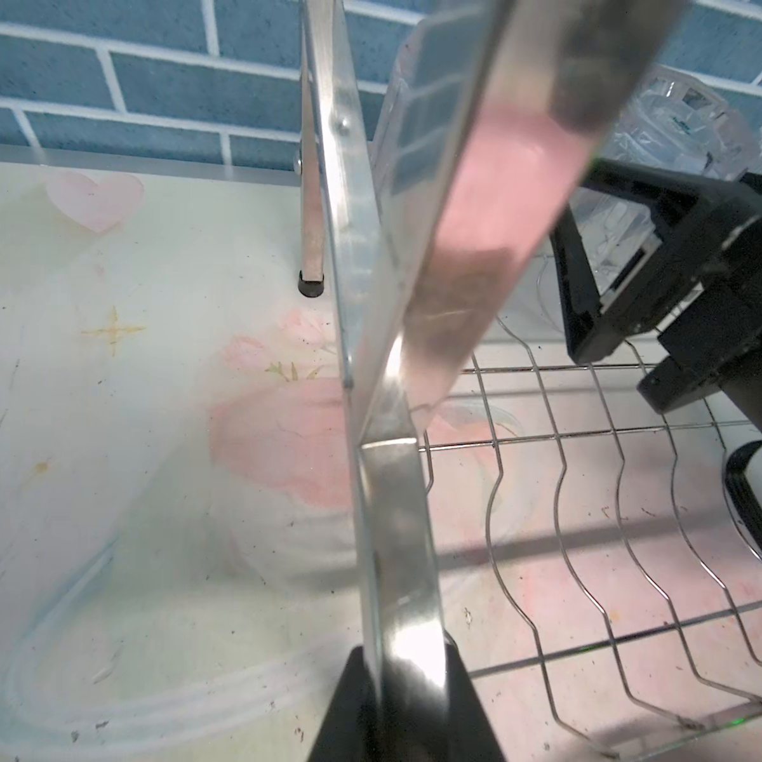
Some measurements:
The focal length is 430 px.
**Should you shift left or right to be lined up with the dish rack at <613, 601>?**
right

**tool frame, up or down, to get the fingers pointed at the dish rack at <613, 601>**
down

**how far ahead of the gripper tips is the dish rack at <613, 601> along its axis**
0.105m

